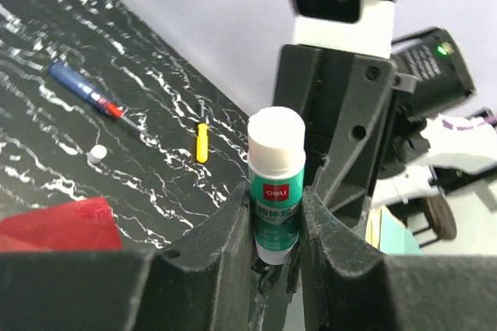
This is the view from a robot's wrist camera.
Can I get the width of the glue stick?
~1.8cm.
